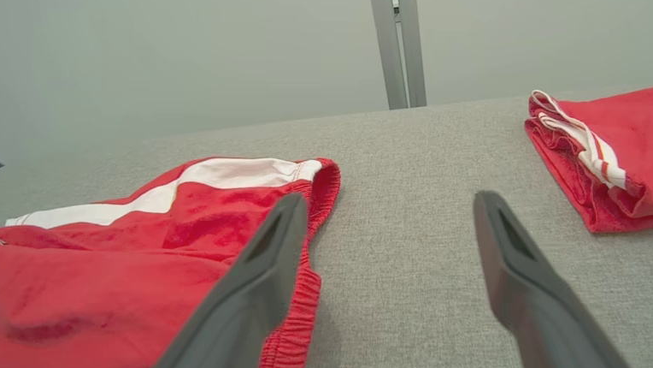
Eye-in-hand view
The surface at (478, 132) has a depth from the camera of 15 inches.
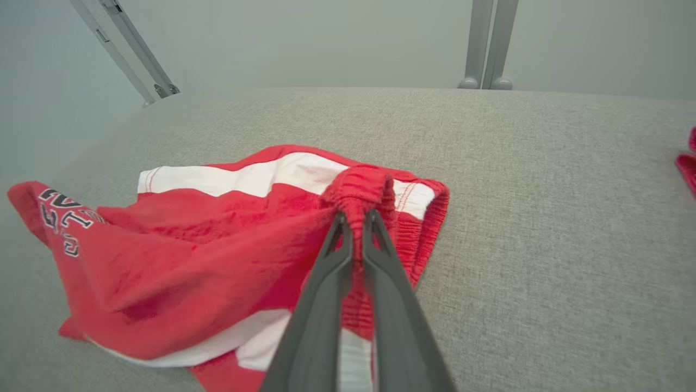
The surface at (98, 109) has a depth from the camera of 28 inches.
